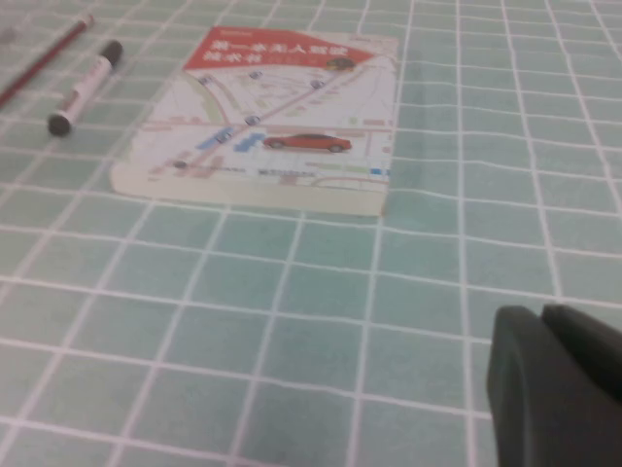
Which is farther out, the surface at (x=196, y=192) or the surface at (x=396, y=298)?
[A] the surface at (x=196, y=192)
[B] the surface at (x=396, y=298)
[A] the surface at (x=196, y=192)
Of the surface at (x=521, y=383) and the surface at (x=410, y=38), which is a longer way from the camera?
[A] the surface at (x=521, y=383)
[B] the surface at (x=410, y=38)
[B] the surface at (x=410, y=38)
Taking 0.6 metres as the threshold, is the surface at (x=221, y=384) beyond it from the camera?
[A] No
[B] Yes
[A] No
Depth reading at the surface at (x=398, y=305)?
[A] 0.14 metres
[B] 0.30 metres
[B] 0.30 metres
